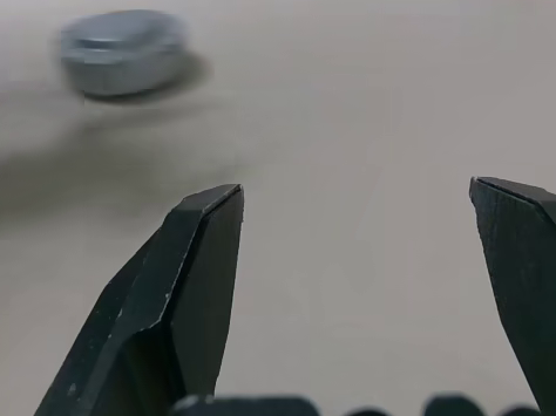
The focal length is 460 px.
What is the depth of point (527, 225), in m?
0.079
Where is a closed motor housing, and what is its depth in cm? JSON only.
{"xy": [123, 53], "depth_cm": 30.8}
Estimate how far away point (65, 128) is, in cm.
28.7
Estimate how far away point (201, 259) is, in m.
0.072
